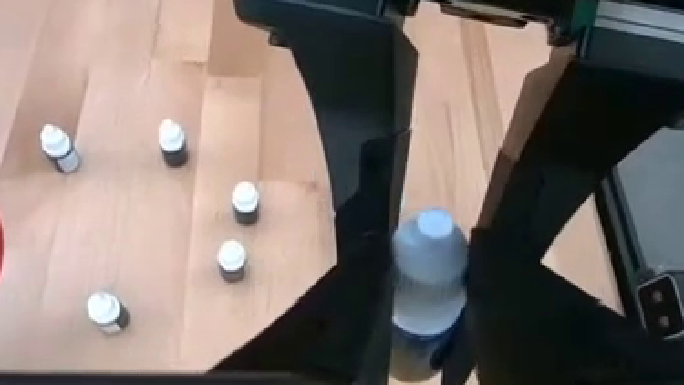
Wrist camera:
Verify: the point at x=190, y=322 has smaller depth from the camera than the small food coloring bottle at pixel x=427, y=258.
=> no
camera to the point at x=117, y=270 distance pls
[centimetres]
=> 42.5
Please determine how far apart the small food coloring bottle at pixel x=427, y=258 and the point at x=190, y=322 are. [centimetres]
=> 34.1
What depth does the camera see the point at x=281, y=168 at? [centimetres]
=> 47.5
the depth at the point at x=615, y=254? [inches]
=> 18.5
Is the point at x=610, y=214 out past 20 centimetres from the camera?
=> yes
